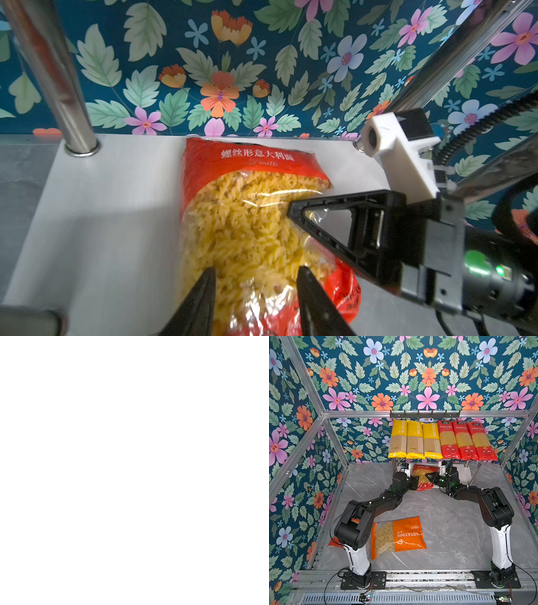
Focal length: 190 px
The straight-line distance between the gripper tips and the fusilli bag at 247,208 is 64 mm.
